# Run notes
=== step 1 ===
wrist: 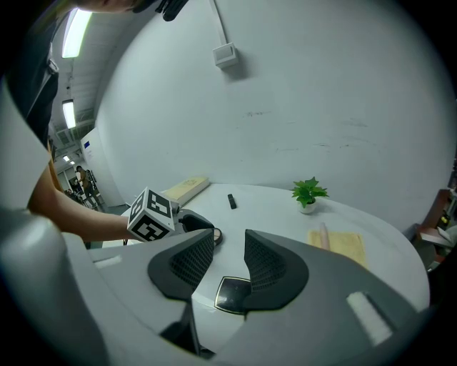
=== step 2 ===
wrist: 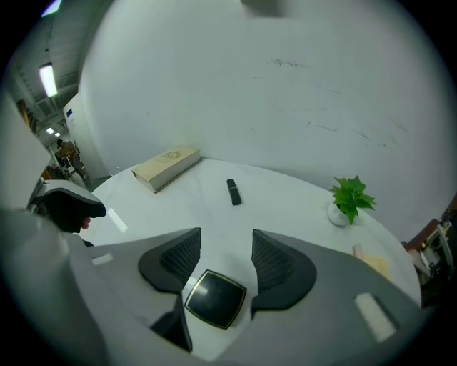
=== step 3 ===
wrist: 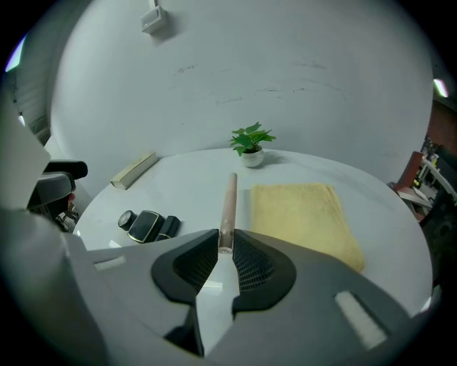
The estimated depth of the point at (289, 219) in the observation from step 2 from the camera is 20.5 cm.
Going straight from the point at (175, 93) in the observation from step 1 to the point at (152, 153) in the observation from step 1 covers 48.1 cm.
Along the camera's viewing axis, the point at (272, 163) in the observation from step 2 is 34.3 cm out.
